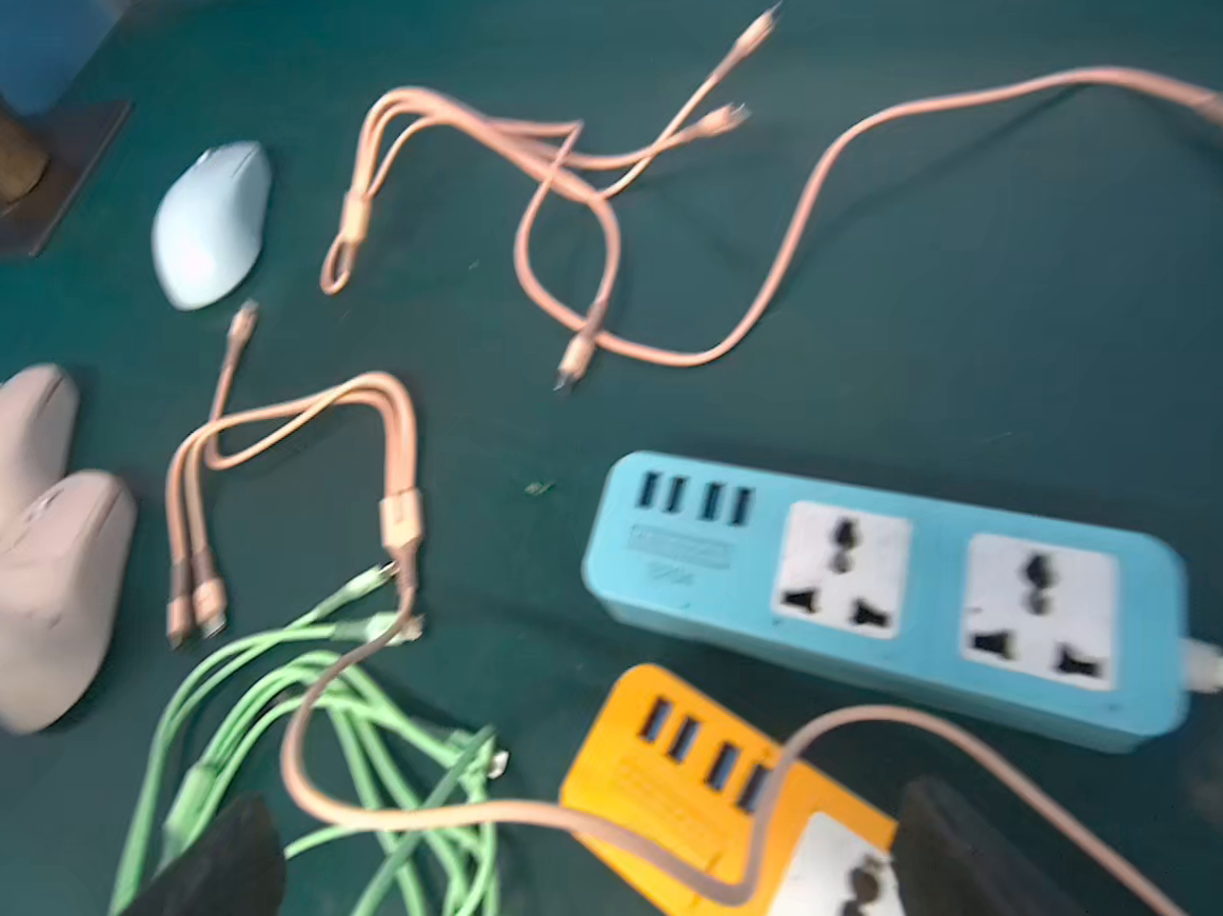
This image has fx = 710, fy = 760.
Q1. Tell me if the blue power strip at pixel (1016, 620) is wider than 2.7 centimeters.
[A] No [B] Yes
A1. [B] Yes

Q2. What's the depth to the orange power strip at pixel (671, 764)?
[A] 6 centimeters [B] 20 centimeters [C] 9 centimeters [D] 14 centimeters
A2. [B] 20 centimeters

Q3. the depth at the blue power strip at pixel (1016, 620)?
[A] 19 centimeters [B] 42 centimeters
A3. [A] 19 centimeters

